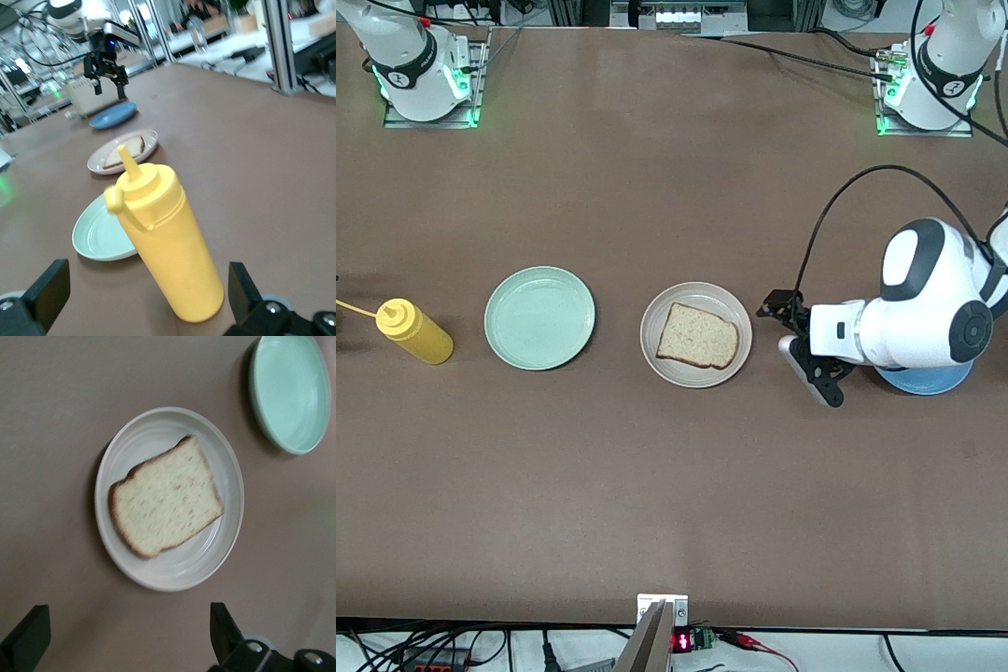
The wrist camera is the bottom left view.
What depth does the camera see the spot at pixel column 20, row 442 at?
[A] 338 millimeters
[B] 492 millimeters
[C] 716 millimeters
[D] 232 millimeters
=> D
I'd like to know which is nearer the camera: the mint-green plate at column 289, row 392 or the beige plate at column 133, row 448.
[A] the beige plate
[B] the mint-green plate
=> A
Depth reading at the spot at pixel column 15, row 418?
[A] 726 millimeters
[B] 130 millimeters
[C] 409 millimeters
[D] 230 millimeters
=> D
